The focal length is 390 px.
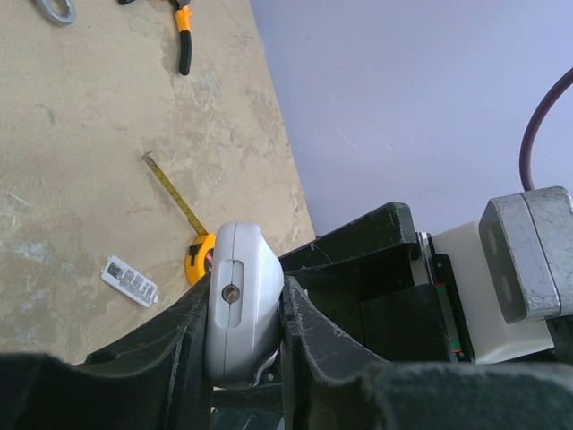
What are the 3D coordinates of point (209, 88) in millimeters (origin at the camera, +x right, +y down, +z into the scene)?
(-104, -170, 512)

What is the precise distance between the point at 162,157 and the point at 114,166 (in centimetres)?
6.8

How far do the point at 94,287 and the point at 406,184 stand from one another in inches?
23.51

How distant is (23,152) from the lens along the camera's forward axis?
0.27m

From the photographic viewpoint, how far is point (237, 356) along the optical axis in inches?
3.95

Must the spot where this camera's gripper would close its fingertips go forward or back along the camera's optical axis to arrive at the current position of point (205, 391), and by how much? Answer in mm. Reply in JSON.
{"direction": "back", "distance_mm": 42}

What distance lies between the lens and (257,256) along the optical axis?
10.8 cm

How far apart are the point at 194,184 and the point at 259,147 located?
194 mm

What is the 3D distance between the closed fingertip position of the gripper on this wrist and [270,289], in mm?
39

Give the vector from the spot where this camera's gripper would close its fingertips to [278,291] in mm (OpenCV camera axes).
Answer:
(12, -3, -33)

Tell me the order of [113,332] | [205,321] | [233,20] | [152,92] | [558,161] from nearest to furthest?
[205,321], [113,332], [152,92], [233,20], [558,161]

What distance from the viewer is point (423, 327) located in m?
0.17

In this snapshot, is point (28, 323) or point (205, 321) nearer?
point (205, 321)

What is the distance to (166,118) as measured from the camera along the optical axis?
42.2cm

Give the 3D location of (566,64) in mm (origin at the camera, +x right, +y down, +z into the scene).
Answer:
(429, -230, 604)

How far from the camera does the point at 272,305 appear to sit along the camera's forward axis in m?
0.11

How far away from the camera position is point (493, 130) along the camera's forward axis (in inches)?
26.26

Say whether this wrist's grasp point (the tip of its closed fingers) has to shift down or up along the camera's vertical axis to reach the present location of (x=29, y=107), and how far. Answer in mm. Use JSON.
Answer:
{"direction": "up", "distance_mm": 106}

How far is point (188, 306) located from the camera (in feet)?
0.34

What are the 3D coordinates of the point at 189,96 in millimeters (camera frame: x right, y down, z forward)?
(-120, -146, 469)

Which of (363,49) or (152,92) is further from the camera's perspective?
(363,49)

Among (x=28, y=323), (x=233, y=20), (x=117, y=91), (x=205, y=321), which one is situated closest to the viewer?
(x=205, y=321)

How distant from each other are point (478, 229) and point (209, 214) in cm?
34.7

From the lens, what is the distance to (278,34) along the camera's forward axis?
73.4 centimetres

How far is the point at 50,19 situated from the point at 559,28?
679 mm

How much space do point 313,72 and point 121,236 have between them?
53.0 centimetres

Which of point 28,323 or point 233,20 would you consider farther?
point 233,20
